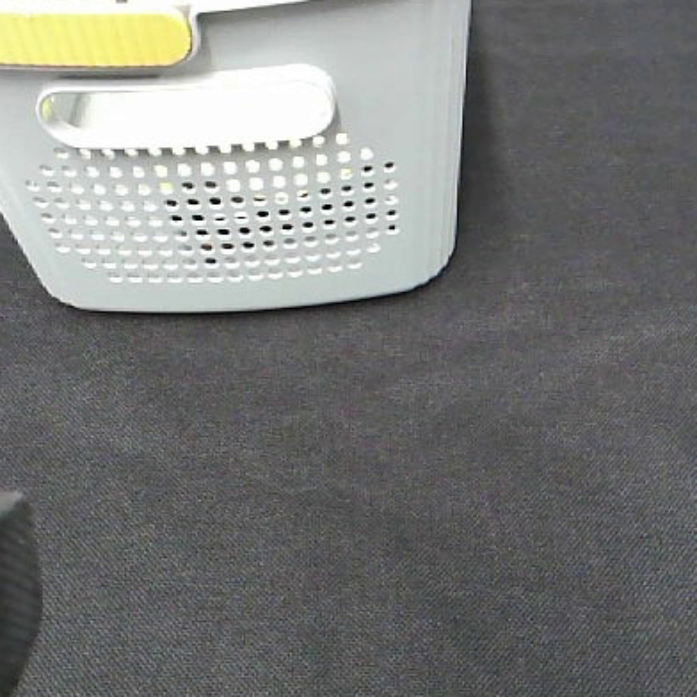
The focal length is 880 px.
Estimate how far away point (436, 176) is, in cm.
42.1
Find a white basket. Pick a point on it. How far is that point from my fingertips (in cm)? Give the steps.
Where the fingertips would meet: pixel (390, 554), depth ≈ 12.1 cm
White basket: pixel (265, 171), depth ≈ 40.0 cm
Ahead = object depth − fingertip depth = 40.0 − 12.1 = 27.9 cm
Right of the fingertips ≈ -5.7 cm
Down from the fingertips ≈ -10.1 cm
Distance = √(ahead² + right² + down²) = √(27.9² + (-5.7)² + (-10.1)²) = 30.2 cm
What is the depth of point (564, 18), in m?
0.645
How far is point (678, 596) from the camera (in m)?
0.360
